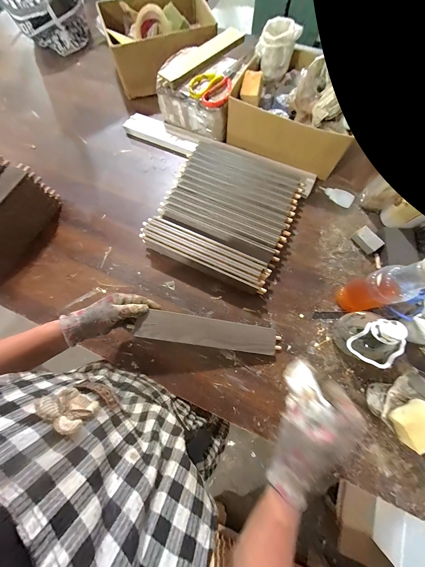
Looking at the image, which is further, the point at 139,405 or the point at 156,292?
the point at 156,292

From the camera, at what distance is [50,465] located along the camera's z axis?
14.5 centimetres

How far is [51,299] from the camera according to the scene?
1.525ft

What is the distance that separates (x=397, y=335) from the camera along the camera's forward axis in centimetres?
30.3

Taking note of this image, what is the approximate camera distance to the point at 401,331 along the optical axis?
302 mm

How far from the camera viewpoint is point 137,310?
1.173 feet

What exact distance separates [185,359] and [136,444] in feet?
0.719

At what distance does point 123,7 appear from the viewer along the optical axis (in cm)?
54.7

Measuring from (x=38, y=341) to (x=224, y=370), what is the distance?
328 millimetres

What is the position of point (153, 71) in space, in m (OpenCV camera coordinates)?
(-0.181, -0.646, 0.593)

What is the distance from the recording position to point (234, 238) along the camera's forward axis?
0.452 metres

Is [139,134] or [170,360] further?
[139,134]

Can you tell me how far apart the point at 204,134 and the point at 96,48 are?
0.595m

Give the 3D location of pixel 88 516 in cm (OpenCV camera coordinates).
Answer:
(-8.7, 16.3, 13.6)

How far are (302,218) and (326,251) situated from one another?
10.5 cm

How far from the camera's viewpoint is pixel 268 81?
0.506m

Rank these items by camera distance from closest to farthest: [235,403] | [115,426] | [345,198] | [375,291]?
1. [115,426]
2. [375,291]
3. [235,403]
4. [345,198]

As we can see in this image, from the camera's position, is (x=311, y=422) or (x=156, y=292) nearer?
(x=311, y=422)

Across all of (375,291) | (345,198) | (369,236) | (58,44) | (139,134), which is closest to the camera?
(375,291)

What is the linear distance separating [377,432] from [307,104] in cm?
73.4

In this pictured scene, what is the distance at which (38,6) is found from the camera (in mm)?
585

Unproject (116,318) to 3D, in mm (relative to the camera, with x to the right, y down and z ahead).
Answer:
(-164, 59, 334)

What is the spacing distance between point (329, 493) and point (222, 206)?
137.1cm
